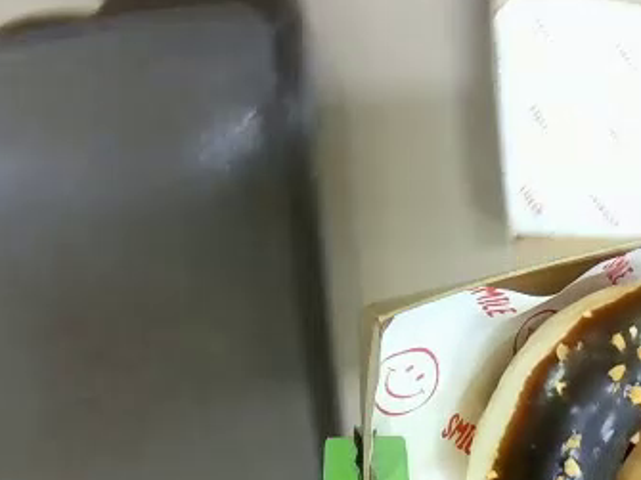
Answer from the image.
Can you tell how far the spot at [624, 192] is from the camera? A rough figure will do. Say it as you would aloud. Answer: Thirty-six centimetres.
Compute the depth of the spot at [286, 253] in camera coordinates. A rough figure will do. Say it as you would aloud. Answer: Thirty-seven centimetres.
Can you tell if the spot at [462, 205] is more than 20 centimetres away from the camera? Answer yes or no. Answer: Yes.
For this image, is the spot at [33, 373] less than 20 centimetres away from the camera? Answer yes or no. Answer: No.
So how far away from us is the spot at [452, 79] in this picture? A rough figure will do. Say it as you would aloud. Answer: Thirty-five centimetres.
Quick one: depth of the spot at [194, 140]? A rough figure will do. Say it as you would aloud. Answer: Thirty-five centimetres.
distance from the spot at [286, 253] to the spot at [462, 205]? A rough figure will do. Say it as you would aloud. Answer: Ten centimetres.
